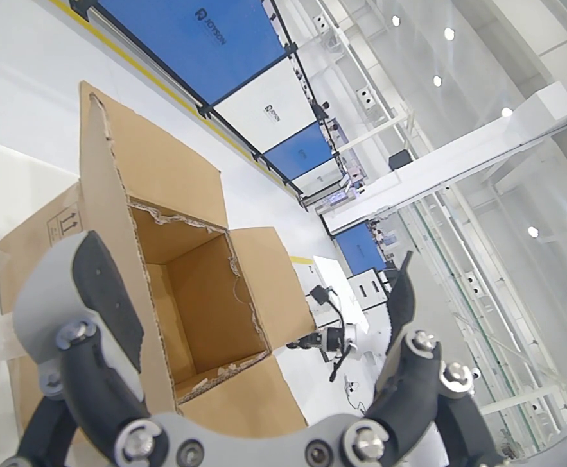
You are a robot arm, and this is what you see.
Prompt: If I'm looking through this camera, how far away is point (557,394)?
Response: That's 210.9 inches.

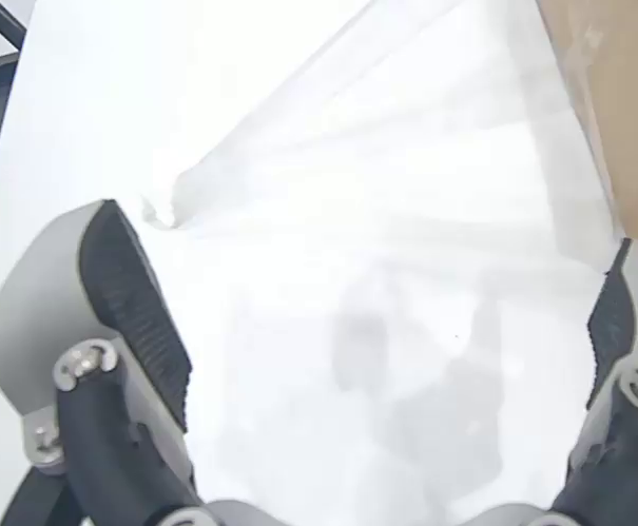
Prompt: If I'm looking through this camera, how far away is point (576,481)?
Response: That's 2.9 inches.

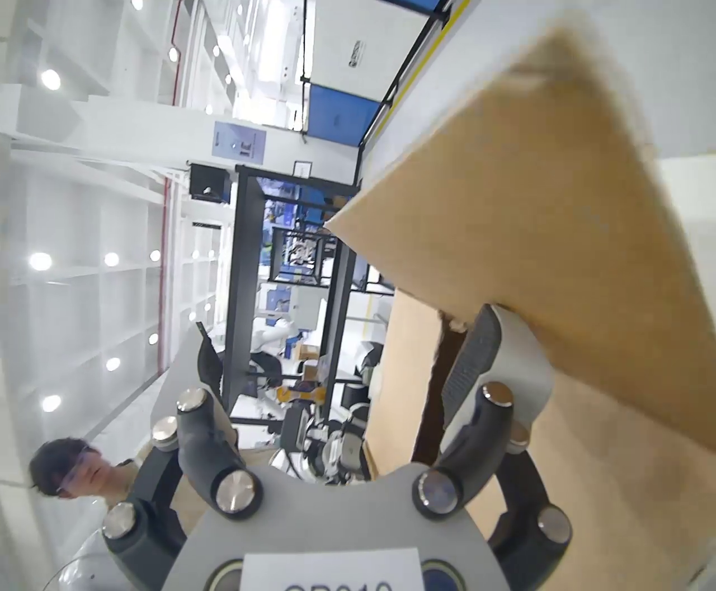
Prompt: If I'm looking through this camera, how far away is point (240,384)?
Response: That's 36.6 inches.

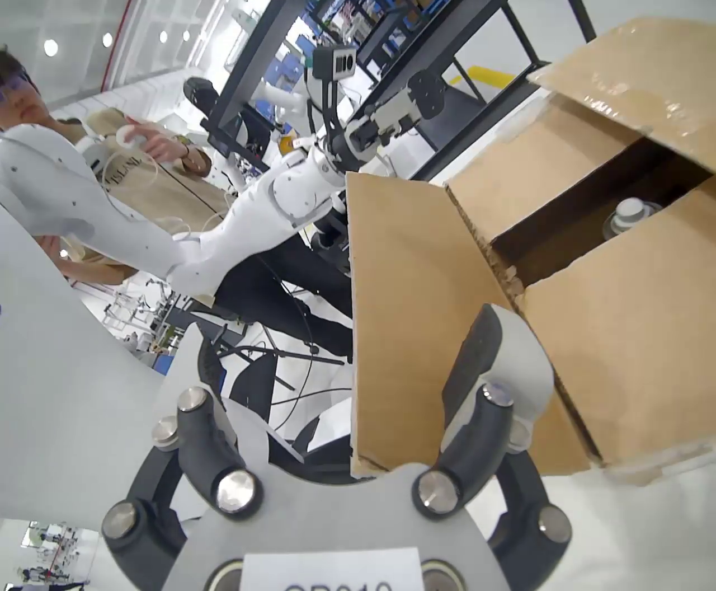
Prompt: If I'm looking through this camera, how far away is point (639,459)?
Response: That's 4.4 inches.

